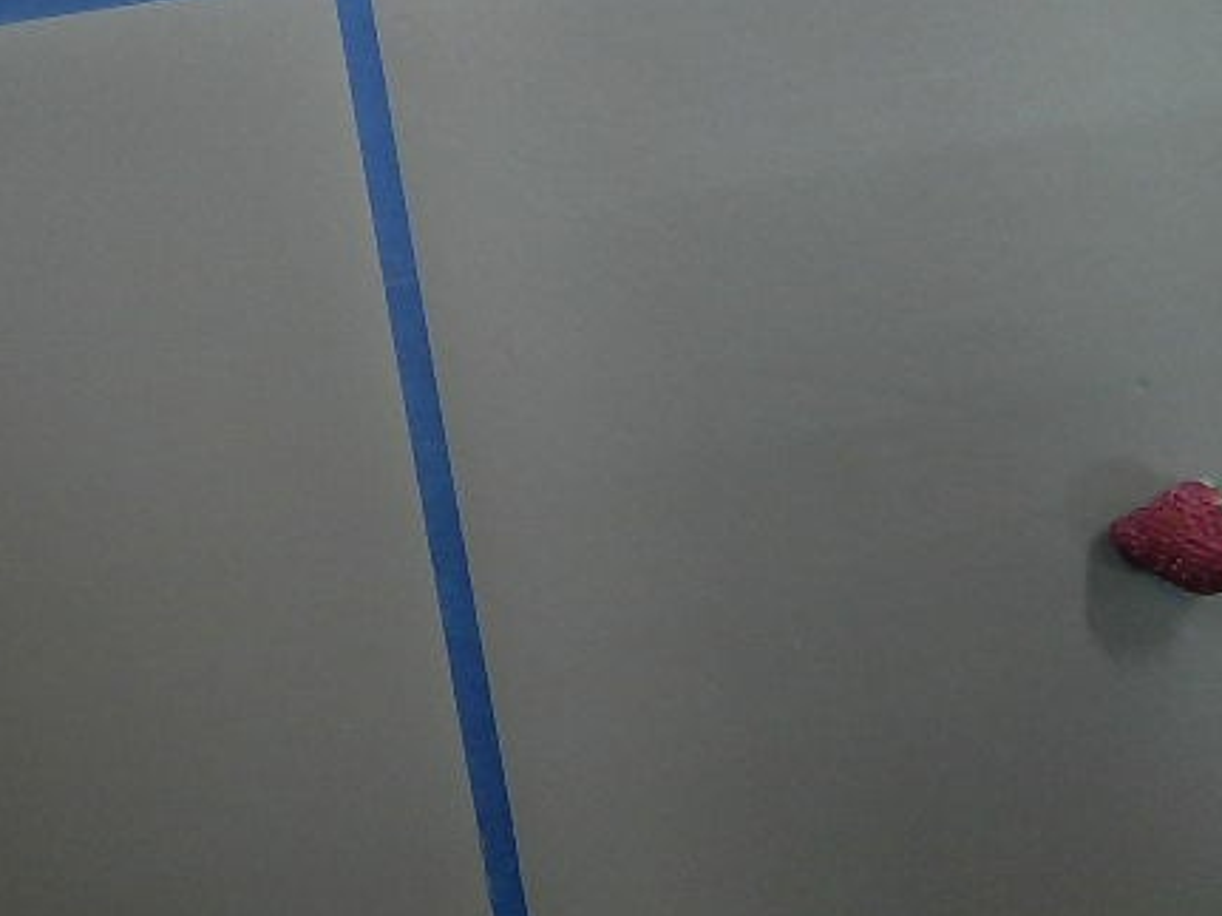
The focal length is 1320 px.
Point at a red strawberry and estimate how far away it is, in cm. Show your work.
Position in the image: (1195, 537)
Edges: (1168, 581), (1215, 487)
Span in pixels = √((1215 − 1168)² + (581 − 487)²) = 105 px
Physical span ≈ 2.9 cm
Distance = focal length × physical span / span in pixels = 1320 × 2.9 / 105 = 36.5 cm
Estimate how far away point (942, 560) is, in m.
0.376
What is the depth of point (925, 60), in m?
0.379
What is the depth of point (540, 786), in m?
0.368
